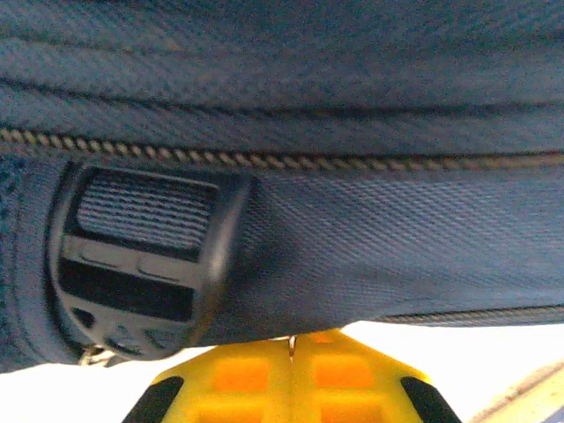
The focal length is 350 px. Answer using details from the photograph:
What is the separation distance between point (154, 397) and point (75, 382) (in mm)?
107

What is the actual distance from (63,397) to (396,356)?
0.487ft

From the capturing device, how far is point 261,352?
7.3 cm

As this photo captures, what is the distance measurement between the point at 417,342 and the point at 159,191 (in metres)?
0.155

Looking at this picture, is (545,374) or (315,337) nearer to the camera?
(315,337)

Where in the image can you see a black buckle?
(136, 264)

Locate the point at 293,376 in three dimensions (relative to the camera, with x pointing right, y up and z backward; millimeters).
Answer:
(2, -31, -64)

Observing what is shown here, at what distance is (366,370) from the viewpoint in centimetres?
6.8

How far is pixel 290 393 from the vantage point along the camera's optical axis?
6.0cm

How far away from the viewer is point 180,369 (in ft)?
0.221

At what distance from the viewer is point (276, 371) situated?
0.066 m

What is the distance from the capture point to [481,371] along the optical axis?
0.182 meters

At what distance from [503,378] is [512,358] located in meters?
0.012

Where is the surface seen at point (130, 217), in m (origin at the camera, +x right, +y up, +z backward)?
(-0.032, -0.001, -0.073)

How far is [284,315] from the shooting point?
8.7 centimetres

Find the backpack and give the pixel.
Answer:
(370, 256)

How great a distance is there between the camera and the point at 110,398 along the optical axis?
140 millimetres

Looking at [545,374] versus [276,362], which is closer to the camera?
[276,362]

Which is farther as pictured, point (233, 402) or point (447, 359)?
point (447, 359)
